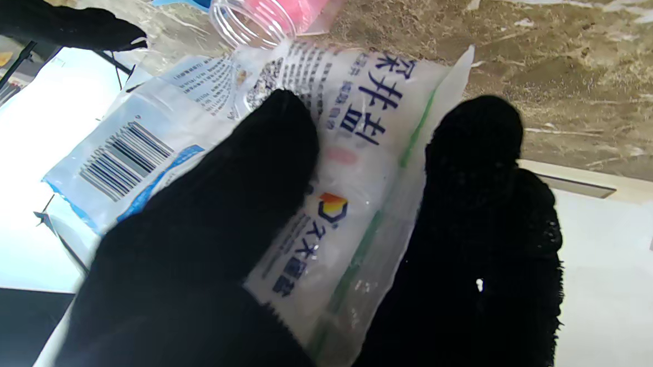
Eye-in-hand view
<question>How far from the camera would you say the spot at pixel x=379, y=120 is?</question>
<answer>It's roughly 8.1cm from the lens.</answer>
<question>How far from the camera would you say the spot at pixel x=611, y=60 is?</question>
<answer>It's roughly 23.4cm from the lens.</answer>
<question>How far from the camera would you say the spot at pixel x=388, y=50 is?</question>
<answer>It's roughly 33.7cm from the lens.</answer>
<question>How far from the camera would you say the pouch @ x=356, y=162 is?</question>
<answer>It's roughly 7.9cm from the lens.</answer>
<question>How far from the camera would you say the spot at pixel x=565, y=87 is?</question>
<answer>It's roughly 27.8cm from the lens.</answer>
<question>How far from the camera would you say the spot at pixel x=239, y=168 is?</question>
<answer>It's roughly 6.8cm from the lens.</answer>
